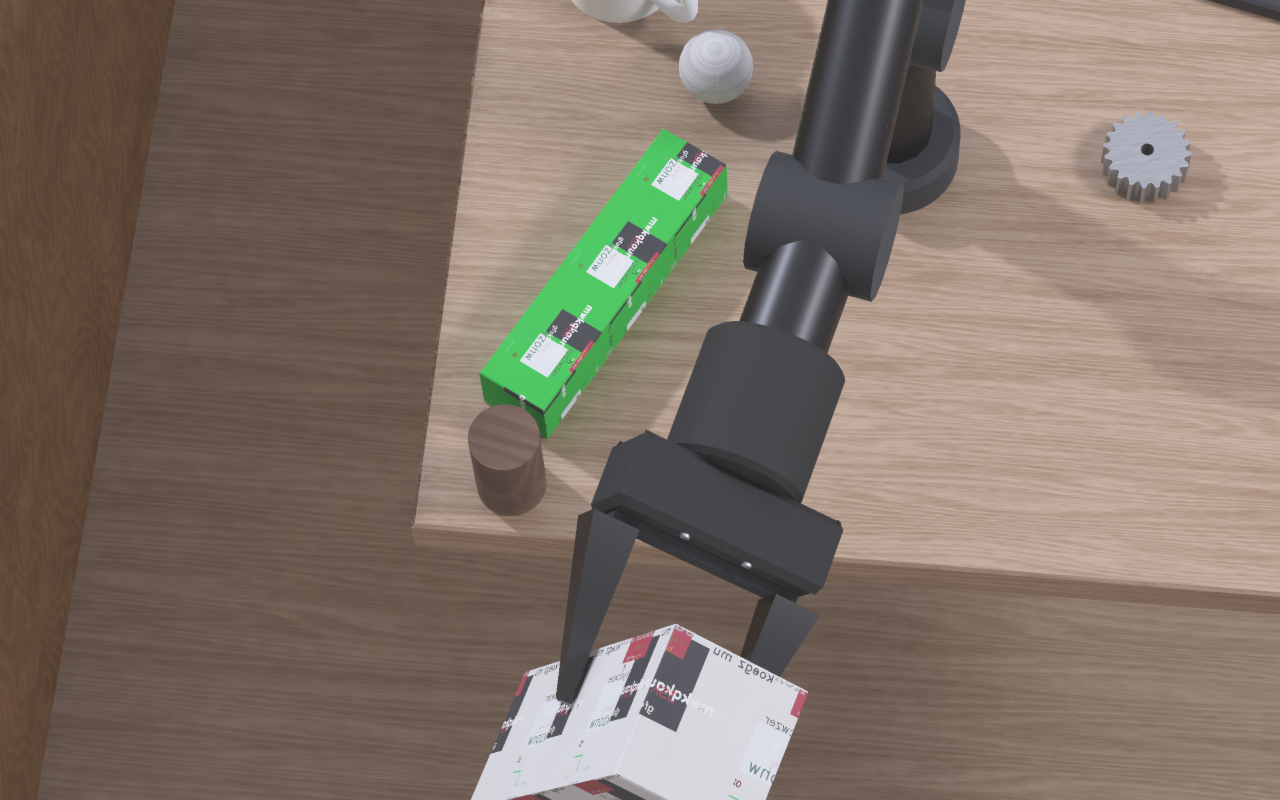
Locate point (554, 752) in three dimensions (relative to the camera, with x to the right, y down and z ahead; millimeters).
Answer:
(-40, 165, 1793)

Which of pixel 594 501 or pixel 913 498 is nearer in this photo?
pixel 594 501

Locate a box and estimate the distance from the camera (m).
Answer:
(606, 281), 2.138 m

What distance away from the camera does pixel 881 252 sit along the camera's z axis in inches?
73.79

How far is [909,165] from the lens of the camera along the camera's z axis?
2165mm

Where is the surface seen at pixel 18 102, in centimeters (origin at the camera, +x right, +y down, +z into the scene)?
(-42.5, -20.4, 262.6)

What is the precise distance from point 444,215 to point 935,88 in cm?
90.7

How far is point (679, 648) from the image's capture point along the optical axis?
1716mm

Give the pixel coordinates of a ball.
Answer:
(715, 66)

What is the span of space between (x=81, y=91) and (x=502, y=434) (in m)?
0.848

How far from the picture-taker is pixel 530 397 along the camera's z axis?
211.1 cm

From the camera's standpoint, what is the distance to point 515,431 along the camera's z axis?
207.4 cm

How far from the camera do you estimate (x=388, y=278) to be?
9.881 feet

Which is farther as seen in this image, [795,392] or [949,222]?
[949,222]

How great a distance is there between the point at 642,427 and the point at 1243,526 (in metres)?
0.336

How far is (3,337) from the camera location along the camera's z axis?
2.634m

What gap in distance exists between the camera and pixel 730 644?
2874mm

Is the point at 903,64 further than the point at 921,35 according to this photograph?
No

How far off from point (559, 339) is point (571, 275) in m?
0.040
